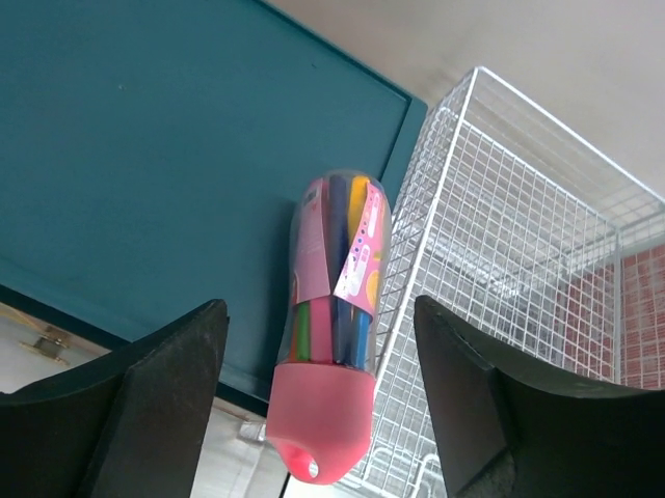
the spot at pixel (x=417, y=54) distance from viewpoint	33.3 centimeters.
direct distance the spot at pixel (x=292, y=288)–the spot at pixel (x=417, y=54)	24.6 centimeters.
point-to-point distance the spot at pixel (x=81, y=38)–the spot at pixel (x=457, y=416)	24.8 centimeters.
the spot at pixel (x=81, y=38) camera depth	21.1 centimeters.
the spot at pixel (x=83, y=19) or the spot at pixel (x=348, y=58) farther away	The spot at pixel (x=348, y=58).
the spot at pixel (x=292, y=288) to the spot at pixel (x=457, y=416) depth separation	9.3 centimeters.
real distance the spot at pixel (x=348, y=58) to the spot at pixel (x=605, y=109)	21.6 centimeters.
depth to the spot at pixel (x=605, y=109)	32.9 centimeters.
